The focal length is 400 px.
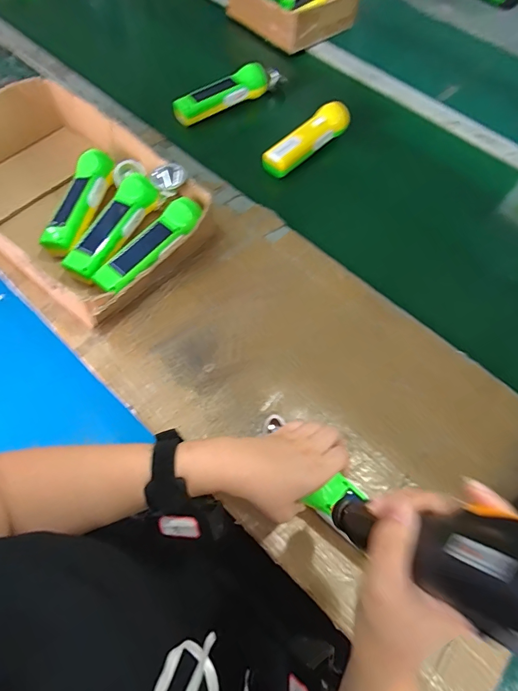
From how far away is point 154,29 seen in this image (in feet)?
3.488

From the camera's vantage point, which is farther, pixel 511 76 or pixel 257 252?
pixel 511 76

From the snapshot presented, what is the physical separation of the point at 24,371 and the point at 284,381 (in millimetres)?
1225

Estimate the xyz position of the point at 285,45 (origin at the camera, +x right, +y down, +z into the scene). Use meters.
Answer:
(0.053, -0.598, 0.796)

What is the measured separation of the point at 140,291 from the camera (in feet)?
1.736

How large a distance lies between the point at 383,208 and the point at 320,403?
69.0cm

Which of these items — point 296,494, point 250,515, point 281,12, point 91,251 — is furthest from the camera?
point 281,12

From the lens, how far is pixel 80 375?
1371mm

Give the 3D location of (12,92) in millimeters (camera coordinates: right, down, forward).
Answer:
(-360, -368, 583)

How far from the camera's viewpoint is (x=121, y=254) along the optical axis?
51.0cm

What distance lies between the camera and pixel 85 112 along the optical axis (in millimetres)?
629

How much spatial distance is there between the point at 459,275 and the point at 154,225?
78.8 cm

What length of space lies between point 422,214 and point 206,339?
2.364ft

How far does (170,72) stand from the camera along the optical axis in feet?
3.645

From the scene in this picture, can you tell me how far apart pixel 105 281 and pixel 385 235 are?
76.4 centimetres

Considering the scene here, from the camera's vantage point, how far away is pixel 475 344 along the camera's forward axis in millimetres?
1044

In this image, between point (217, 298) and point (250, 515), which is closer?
point (250, 515)

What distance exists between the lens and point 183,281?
1.774ft

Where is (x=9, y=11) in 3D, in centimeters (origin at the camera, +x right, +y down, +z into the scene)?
(-58.2, -78.0, 93.3)

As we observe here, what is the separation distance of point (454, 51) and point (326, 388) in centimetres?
81.8

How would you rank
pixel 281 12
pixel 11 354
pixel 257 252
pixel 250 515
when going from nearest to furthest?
pixel 250 515
pixel 257 252
pixel 281 12
pixel 11 354

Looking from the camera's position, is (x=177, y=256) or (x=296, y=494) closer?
(x=296, y=494)

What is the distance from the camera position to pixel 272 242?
580 millimetres
